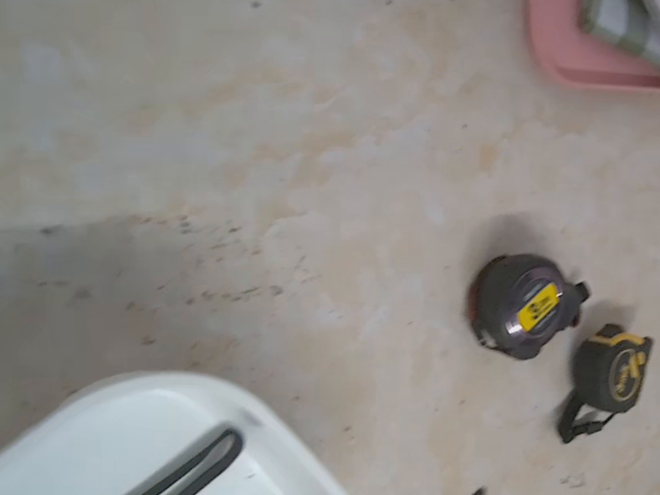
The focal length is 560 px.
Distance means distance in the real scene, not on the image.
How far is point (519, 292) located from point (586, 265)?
0.112m

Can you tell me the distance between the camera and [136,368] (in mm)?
293

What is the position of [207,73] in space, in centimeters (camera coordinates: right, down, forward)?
(-4.9, -7.3, 30.2)

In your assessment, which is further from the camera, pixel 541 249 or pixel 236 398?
pixel 541 249

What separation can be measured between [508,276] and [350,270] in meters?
0.093

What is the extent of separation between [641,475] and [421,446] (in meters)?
0.254

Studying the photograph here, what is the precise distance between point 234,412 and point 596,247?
0.924 feet

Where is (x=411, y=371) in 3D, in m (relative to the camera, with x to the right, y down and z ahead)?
(0.050, 0.073, 0.347)

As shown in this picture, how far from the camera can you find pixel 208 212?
30.3 centimetres

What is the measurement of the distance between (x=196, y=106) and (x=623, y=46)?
287 mm

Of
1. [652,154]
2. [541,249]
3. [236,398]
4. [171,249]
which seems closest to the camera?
[236,398]

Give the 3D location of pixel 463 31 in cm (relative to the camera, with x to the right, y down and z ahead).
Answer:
(8.3, -12.3, 35.2)

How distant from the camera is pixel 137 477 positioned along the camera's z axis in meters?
0.292

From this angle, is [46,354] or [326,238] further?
[326,238]

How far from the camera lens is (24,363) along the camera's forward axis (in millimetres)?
279

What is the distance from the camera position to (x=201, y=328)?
30.2 centimetres

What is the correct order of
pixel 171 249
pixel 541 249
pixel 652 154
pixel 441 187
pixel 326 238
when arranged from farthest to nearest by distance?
pixel 652 154 > pixel 541 249 > pixel 441 187 > pixel 326 238 > pixel 171 249

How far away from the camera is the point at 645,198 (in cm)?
42.3

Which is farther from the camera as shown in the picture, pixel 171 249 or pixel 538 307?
pixel 538 307

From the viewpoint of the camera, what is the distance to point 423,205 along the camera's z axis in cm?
34.6

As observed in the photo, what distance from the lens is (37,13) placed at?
11.01 inches

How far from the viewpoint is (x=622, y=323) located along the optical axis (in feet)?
1.380

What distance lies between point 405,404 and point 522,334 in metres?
0.084
